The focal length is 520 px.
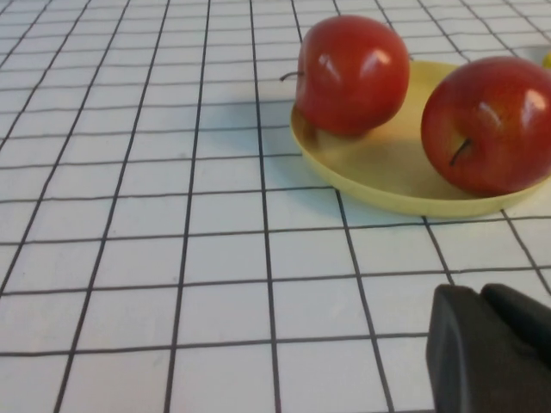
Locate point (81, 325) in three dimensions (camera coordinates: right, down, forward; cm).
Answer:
(-9.5, 5.4, 26.3)

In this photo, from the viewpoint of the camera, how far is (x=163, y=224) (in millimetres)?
319

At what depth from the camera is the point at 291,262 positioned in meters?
0.29

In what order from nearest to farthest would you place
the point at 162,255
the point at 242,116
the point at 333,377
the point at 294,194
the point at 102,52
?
the point at 333,377
the point at 162,255
the point at 294,194
the point at 242,116
the point at 102,52

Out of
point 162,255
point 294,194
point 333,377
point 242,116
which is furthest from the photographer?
point 242,116

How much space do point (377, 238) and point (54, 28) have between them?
0.45m

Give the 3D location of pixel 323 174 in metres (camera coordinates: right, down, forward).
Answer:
(0.033, -0.028, 0.335)

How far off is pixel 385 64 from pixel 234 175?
0.12 metres

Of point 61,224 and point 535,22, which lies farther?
point 535,22

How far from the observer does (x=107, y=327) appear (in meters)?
0.26

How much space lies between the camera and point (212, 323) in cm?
26.2

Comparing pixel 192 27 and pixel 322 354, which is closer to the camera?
pixel 322 354

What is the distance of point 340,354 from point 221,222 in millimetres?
114

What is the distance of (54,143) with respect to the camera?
391 millimetres

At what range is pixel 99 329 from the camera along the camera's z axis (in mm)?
260

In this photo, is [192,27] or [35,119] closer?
[35,119]

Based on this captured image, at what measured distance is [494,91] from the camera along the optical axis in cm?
28.3

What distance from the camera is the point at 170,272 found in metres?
0.29

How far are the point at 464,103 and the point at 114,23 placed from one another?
16.41 inches

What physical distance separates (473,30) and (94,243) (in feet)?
1.42

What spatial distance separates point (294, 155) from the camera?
0.37 metres

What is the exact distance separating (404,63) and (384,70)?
0.82 inches

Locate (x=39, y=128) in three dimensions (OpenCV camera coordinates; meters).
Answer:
(-0.180, -0.069, 0.407)
